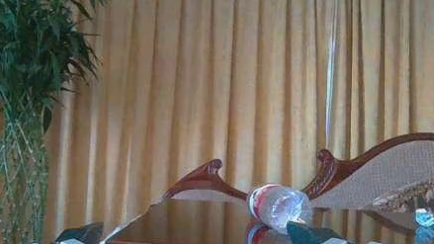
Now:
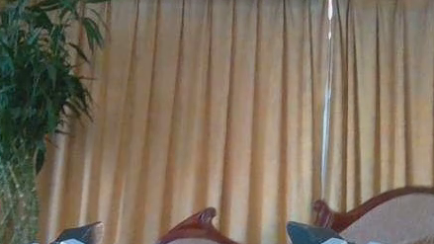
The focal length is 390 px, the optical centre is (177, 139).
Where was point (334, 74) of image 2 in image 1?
[338, 26]
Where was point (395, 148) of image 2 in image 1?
[399, 99]
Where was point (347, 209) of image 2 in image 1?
[351, 157]
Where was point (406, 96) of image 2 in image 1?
[411, 46]
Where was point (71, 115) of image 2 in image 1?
[76, 73]
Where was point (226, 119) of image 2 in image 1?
[230, 74]
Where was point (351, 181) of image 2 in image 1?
[355, 133]
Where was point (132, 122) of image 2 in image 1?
[137, 81]
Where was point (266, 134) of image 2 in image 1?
[270, 89]
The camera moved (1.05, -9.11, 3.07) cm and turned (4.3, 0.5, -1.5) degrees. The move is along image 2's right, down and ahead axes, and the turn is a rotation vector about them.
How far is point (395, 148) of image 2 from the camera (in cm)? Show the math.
In image 1: (399, 99)
Lens distortion: small
Corrected for the turn = (399, 99) rotated by (-4.3, -0.5, 1.5) degrees = (394, 134)
Parallax in y = 134 - 148 = -14 px
Pixels from centre = 134 - 139 = -5 px
Depth = (focal length * move down - pixels from centre * move ahead) / parallax = (390 * (-9.11) - (-5) * 3.07) / (-14) = (-3552.9 - (-15.35)) / (-14) = -3537.55 / (-14) = 252.7 cm
